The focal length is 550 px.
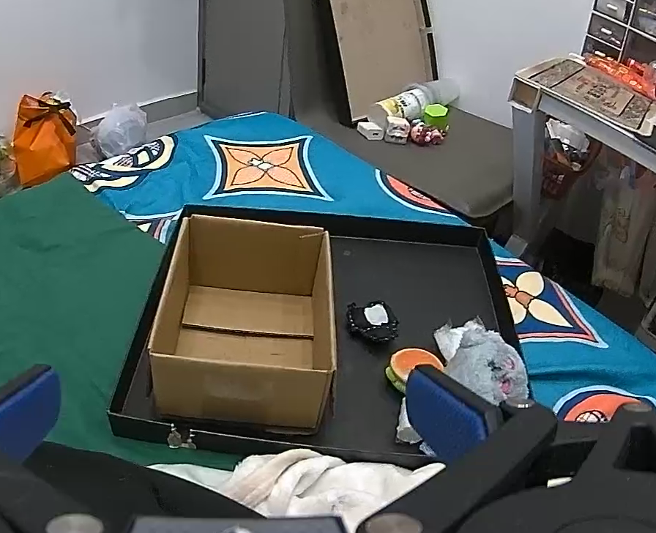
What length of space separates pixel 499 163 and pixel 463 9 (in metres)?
0.385

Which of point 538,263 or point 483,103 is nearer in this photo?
point 538,263

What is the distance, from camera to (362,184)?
2.615 ft

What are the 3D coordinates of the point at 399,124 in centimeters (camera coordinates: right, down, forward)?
(13.7, -26.1, 98.9)

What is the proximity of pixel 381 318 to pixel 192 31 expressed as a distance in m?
1.532

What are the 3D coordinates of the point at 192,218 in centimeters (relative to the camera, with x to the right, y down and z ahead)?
(-13.2, -4.7, 52.4)

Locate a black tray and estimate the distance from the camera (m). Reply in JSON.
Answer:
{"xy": [419, 256], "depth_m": 0.679}

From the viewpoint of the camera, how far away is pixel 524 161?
2.546 feet

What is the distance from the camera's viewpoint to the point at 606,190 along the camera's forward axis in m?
0.896

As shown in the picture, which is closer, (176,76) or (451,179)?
(451,179)

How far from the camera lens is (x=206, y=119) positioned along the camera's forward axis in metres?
1.875

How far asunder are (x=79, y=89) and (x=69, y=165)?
0.995 feet

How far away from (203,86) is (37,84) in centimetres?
64.7

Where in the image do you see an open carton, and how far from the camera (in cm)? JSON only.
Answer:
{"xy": [243, 329], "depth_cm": 54.0}

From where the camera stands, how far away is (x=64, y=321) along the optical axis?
1.734 feet

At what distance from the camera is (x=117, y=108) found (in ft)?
4.995

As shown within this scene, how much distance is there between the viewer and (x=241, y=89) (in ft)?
5.656

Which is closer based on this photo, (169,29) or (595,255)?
(595,255)

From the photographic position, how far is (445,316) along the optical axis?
605 millimetres
